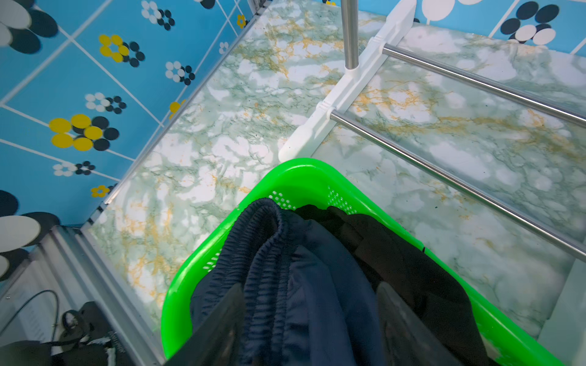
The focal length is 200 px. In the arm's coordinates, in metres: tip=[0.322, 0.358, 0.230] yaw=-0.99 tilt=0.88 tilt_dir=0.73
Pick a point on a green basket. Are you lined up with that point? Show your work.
Green basket: at (304, 182)
Going straight down, the gripper lands at: (322, 285)
Gap right in the image ≈ -0.030 m
Gap up in the image ≈ 0.117 m
Image right, in the arm's axes = (cos(yaw), sin(yaw)) = (cos(-0.99), sin(-0.99)) = (0.549, -0.836)
Image up, in the arm's axes = (-sin(yaw), cos(yaw)) = (0.836, 0.549)
Move = gap right · image right + gap up · image up = -0.030 · (0.549, -0.836) + 0.117 · (0.836, 0.549) = (0.081, 0.089) m
Goal = tip + move = (0.322, 0.358) + (0.081, 0.089) = (0.403, 0.447) m
Distance to move = √(0.081² + 0.089²) = 0.120 m
Lined up (within 0.02 m)? 0.120 ≥ 0.02, so no
